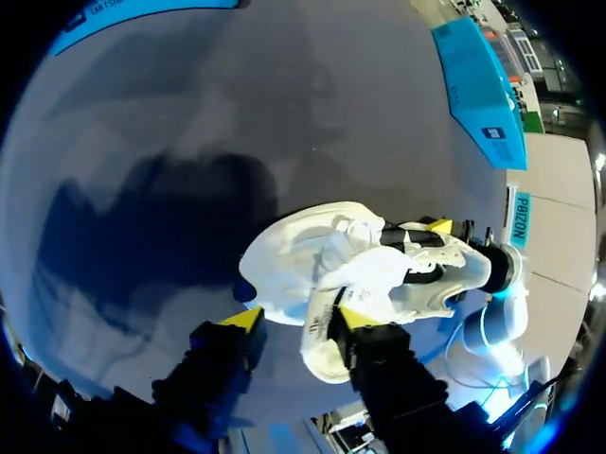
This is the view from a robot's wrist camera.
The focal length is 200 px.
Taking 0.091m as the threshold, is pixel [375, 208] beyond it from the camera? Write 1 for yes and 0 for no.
1
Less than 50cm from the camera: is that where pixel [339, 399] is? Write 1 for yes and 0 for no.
1
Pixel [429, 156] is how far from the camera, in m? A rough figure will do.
0.25m
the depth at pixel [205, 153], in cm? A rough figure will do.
15cm
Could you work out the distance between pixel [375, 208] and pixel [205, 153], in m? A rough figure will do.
0.19m
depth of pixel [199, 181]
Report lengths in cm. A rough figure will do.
15cm
